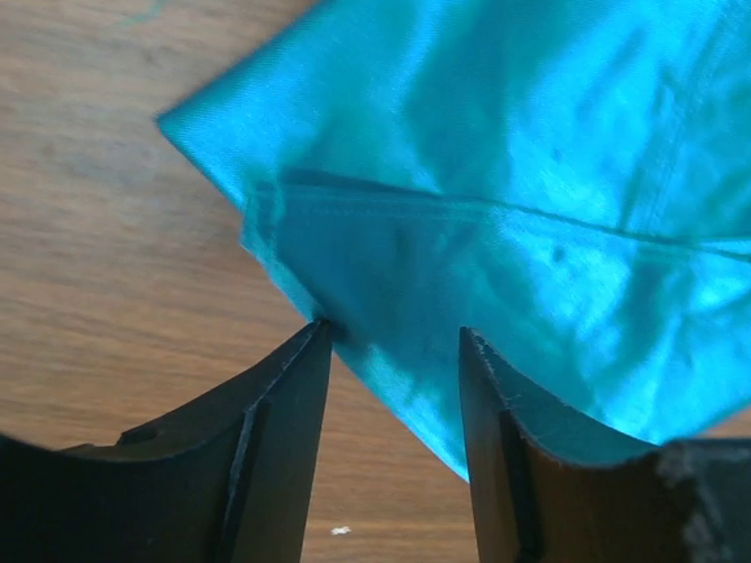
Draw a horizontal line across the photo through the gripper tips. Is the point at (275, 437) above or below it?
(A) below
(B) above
(A)
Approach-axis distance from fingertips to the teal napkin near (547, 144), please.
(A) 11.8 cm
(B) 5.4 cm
(B)
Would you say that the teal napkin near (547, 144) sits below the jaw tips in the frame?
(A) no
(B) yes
(A)
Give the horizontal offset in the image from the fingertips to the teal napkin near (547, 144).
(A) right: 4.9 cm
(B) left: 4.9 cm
(A)
